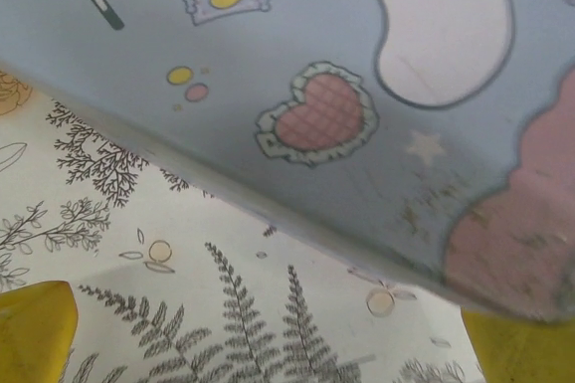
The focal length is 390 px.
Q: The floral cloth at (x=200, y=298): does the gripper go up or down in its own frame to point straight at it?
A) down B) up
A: A) down
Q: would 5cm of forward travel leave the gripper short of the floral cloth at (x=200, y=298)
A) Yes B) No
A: B) No
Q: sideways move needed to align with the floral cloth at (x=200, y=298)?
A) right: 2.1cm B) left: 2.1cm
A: B) left: 2.1cm
